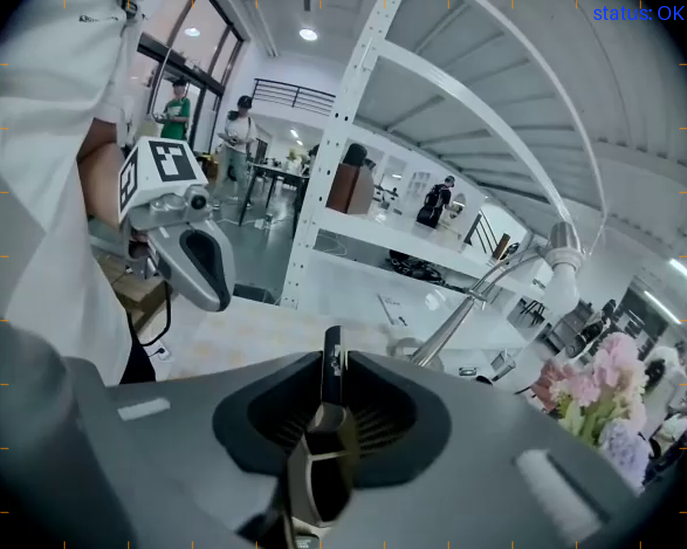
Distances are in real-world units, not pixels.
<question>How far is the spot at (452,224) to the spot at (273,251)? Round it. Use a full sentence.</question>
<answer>The distance of the spot at (452,224) from the spot at (273,251) is about 355 centimeters.</answer>
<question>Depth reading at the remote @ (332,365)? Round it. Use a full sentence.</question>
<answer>The camera sees the remote @ (332,365) at a depth of 10 centimeters.</answer>
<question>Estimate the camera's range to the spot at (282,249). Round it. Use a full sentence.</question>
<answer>Along the camera's viewing axis, the spot at (282,249) is 193 centimeters out.</answer>
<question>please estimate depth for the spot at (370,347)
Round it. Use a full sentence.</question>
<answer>The estimated depth of the spot at (370,347) from the camera is 45 centimeters.</answer>
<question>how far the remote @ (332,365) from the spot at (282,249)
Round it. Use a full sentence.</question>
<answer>The remote @ (332,365) and the spot at (282,249) sit about 199 centimeters from each other.</answer>
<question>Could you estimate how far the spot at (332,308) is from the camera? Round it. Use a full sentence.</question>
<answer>As far as I can tell, the spot at (332,308) is 68 centimeters from the camera.</answer>
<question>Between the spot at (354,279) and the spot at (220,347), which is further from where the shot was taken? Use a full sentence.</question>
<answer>Between the spot at (220,347) and the spot at (354,279), the greater distance from the camera belongs to the spot at (354,279).</answer>
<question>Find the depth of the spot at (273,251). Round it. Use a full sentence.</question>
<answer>The depth of the spot at (273,251) is 185 centimeters.</answer>
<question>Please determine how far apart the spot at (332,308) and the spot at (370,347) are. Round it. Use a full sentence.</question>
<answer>From the spot at (332,308) to the spot at (370,347) it is 26 centimeters.</answer>
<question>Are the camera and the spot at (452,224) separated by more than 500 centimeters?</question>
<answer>no</answer>
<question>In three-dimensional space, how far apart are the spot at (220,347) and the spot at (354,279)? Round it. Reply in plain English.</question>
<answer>Straight-line distance, the spot at (220,347) to the spot at (354,279): 71 centimeters.</answer>
